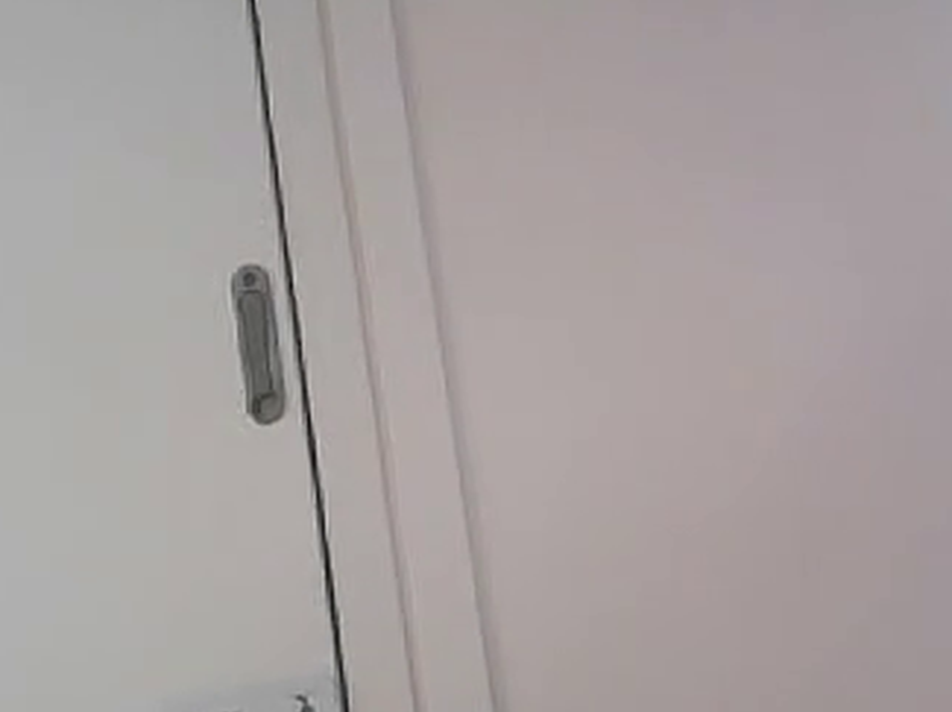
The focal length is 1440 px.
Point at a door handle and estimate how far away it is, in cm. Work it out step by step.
Pixel: (259, 347)
Endpoints: (247, 264), (270, 424)
Size in pixels = √((270 − 247)² + (424 − 264)²) = 162 px
Real size ≈ 13.2 cm
Distance = focal length × real size / size in pixels = 1440 × 13.2 / 162 = 117.3 cm
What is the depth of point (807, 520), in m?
1.13
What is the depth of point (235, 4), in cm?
119.4
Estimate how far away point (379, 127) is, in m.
1.18
